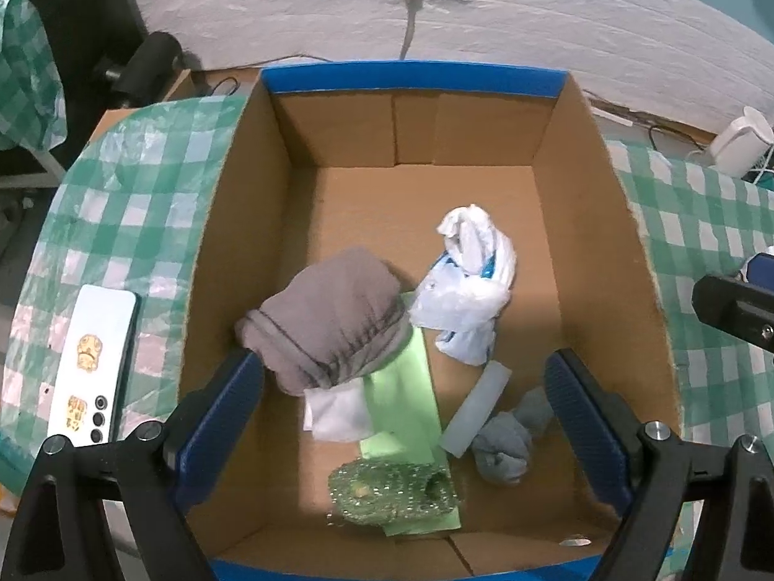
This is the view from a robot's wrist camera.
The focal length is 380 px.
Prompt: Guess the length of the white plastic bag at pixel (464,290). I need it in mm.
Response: 96

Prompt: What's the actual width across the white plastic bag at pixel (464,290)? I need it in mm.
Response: 56

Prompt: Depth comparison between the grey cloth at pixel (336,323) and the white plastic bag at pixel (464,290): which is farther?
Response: white plastic bag

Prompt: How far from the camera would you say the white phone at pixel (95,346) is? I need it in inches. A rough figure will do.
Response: 9

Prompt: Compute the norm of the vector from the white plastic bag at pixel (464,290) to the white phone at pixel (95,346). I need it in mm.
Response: 309

